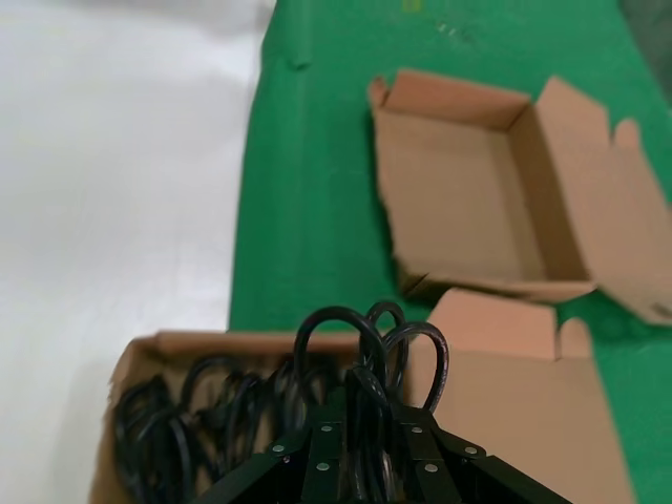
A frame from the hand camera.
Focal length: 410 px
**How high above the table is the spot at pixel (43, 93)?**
Its height is 0.0 cm.

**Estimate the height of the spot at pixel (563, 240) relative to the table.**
Its height is 3.4 cm.

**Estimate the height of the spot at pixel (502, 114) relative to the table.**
It's 2.7 cm up.

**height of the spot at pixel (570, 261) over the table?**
It's 3.5 cm up.

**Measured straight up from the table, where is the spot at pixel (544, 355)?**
Its height is 1.9 cm.

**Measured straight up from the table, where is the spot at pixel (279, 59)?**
Its height is 2.7 cm.

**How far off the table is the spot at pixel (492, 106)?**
It's 3.6 cm up.

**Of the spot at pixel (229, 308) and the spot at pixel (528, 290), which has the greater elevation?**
It's the spot at pixel (528, 290).

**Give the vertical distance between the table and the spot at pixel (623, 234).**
It's 1.5 cm up.

